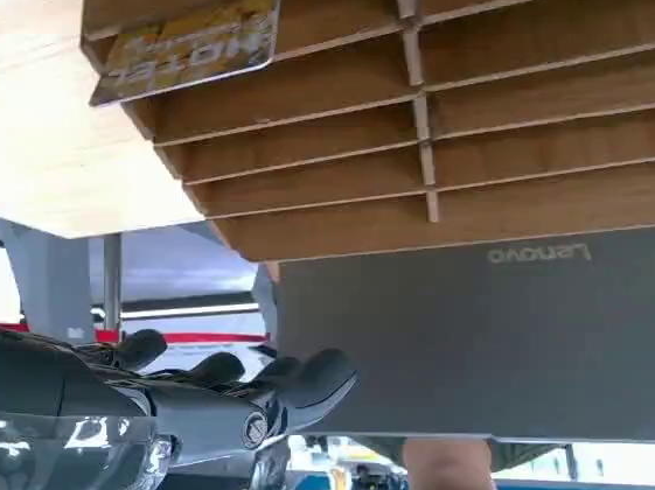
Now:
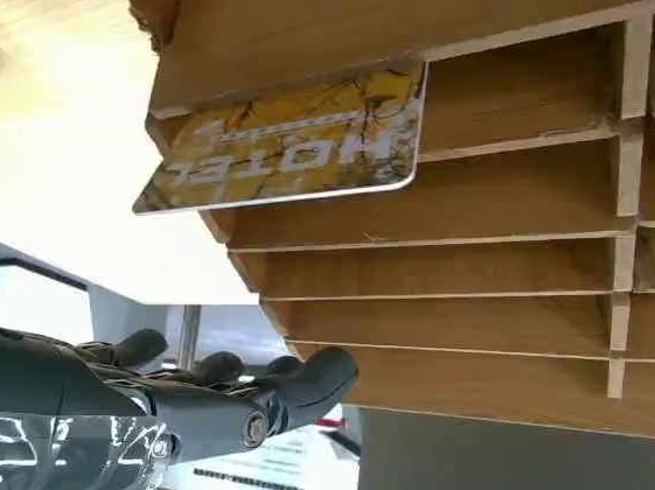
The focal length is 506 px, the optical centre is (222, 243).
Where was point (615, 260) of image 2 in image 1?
[416, 117]
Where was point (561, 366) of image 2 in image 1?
[401, 207]
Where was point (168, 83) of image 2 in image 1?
[95, 11]
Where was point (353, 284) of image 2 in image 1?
[250, 161]
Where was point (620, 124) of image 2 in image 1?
[401, 21]
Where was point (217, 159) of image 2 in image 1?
[145, 63]
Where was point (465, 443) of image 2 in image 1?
[352, 293]
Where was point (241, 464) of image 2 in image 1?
hidden
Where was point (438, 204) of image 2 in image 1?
[302, 91]
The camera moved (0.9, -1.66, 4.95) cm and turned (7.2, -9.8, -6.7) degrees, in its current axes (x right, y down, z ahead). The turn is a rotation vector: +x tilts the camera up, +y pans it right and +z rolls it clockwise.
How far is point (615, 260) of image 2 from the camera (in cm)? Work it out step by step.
Match in image 1: (416, 117)
Lens distortion: small
Corrected for the turn = (416, 117) rotated by (-7.2, 9.8, 6.7) degrees = (529, 205)
Parallax in x = 529 - 615 = -86 px
Pixels from centre = 529 - 222 = 307 px
Depth = (focal length * move right - pixels from centre * move ahead) / parallax = (506 * 0.9 - 307 * 4.95) / (-86) = (455.4 - 1519.65) / (-86) = -1064.25 / (-86) = 12.4 cm
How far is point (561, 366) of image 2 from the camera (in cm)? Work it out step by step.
Match in image 1: (401, 207)
Lens distortion: small
Corrected for the turn = (401, 207) rotated by (-7.2, 9.8, 6.7) degrees = (505, 299)
Parallax in y = 299 - 366 = -67 px
Pixels from centre = 299 - 243 = 56 px
Depth = (focal length * move down - pixels from centre * move ahead) / parallax = (506 * (-1.66) - 56 * 4.95) / (-67) = (-839.96 - 277.2) / (-67) = -1117.16 / (-67) = 16.7 cm
